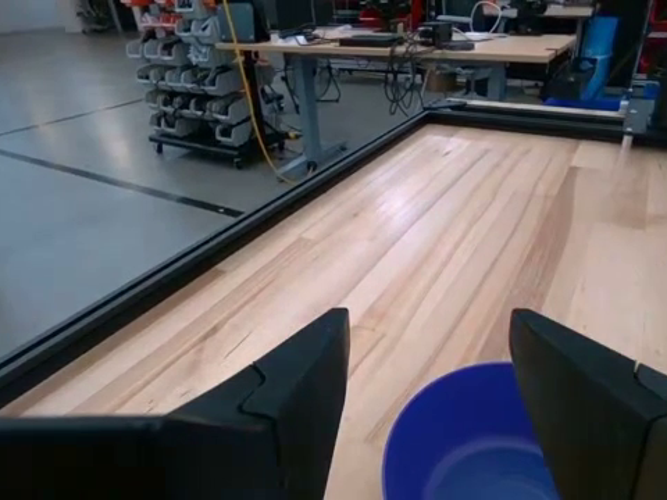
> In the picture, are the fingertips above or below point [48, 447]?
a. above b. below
a
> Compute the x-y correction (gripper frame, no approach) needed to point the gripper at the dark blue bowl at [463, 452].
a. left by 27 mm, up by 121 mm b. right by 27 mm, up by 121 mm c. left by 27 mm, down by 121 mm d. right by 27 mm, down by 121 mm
d
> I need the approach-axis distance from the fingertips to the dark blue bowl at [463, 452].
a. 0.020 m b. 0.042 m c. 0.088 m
c
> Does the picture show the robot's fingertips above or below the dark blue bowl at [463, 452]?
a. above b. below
a
